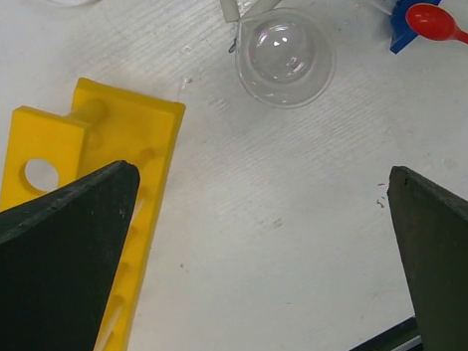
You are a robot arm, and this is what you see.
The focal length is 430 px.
- Going by the picture, should the yellow holed tube rack located at (x=120, y=124) be shifted right or left to make it more off-centre?
- left
- Would nudging the camera rightward bring the yellow holed tube rack located at (x=120, y=124) closer to the middle of the view?
- no
